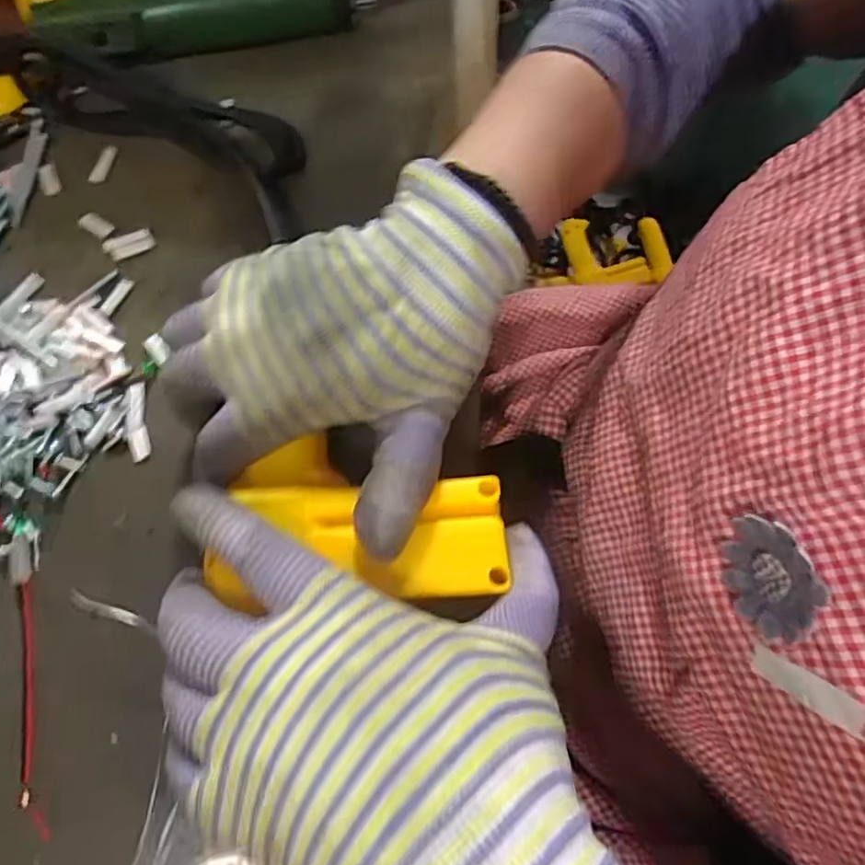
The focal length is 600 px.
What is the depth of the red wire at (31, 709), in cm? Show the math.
Endpoints: (19, 585), (38, 832)
Physical span ≈ 10.3 cm
Apparent span = √((38 - 19)² + (832 - 585)²) = 248 px
Distance from the camera = focal length · physical span / apparent span = 600 · 10.3 / 248 = 24.9 cm
